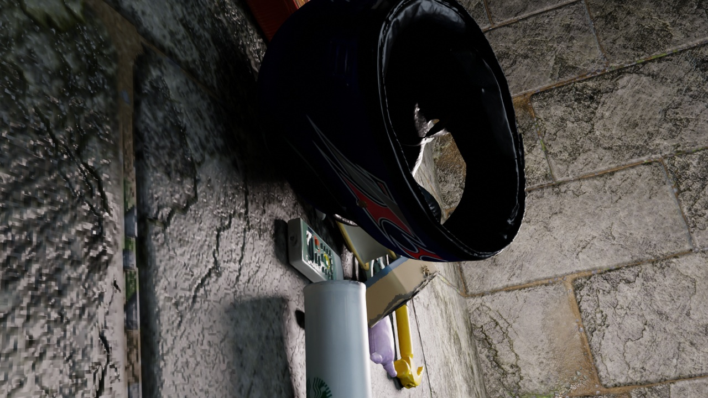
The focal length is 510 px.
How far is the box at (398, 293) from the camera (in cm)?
75.5
